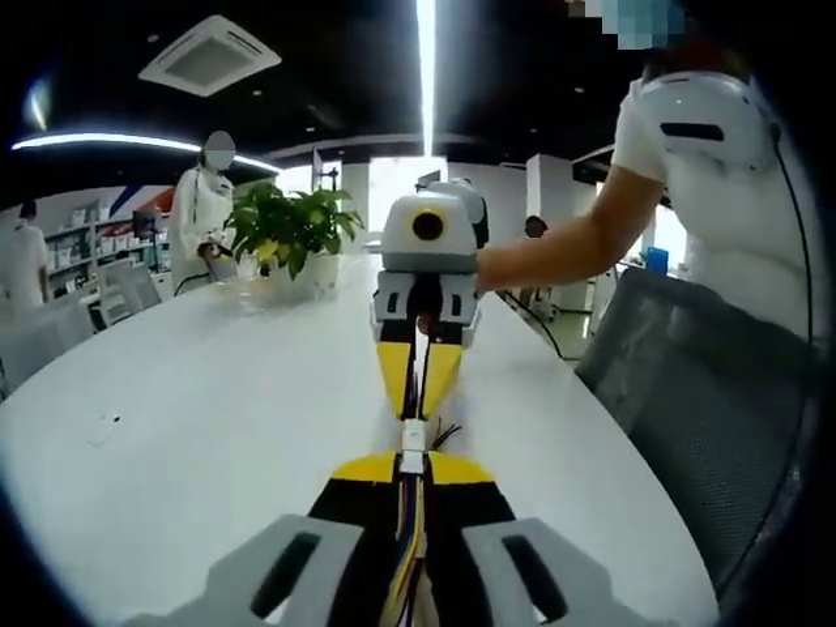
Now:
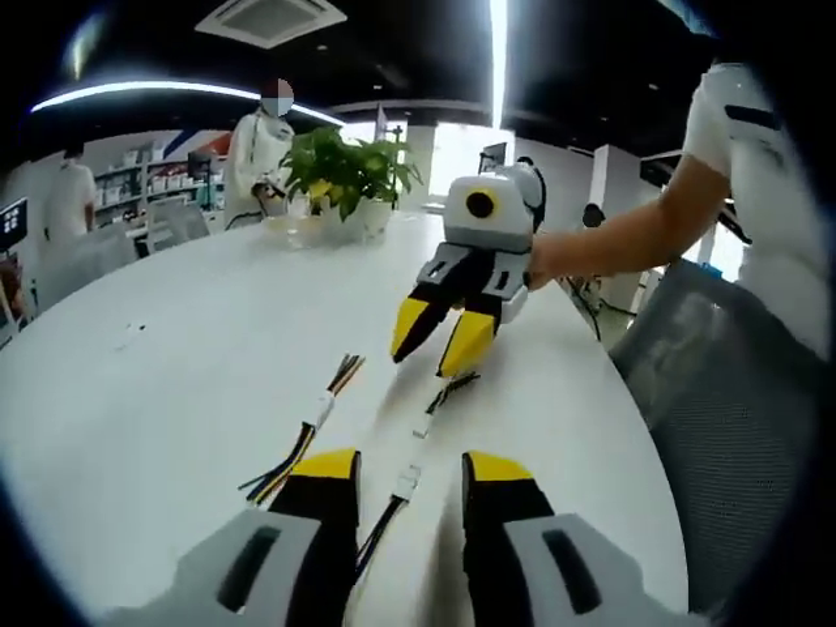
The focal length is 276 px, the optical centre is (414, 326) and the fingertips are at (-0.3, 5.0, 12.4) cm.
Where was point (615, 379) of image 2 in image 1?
[584, 392]
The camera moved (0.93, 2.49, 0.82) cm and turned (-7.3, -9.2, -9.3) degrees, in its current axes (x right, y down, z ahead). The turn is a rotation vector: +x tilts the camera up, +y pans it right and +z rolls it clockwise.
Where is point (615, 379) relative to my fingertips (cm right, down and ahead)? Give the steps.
Match in image 1: (584, 392)
Lens distortion: too large to triangulate
Estimated depth: about 25.0 cm
Right of the camera: about 23.2 cm
Down from the camera: about 6.1 cm
From the fingertips = (right, down, depth) - fingertips = (23.2, 6.1, 25.0) - (-0.3, 5.0, 12.4) = (23.5, 1.1, 12.6) cm
Between the fingers? no
